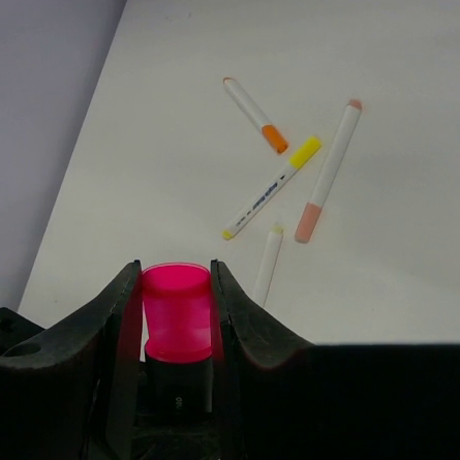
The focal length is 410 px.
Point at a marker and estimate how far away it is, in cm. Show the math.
Position in the image: (351, 113)
Opposite edges: (300, 242), (357, 100)
Size in pixels = √((357 − 300)² + (242 − 100)²) = 153 px
Physical size ≈ 12.7 cm
Distance from the camera = focal length × physical size ÷ size in pixels = 410 × 12.7 ÷ 153 = 34.0 cm
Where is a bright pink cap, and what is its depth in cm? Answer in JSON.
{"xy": [177, 297], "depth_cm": 14.2}
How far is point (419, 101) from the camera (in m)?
0.304
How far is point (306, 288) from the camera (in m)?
0.325
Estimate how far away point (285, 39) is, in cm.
40.9
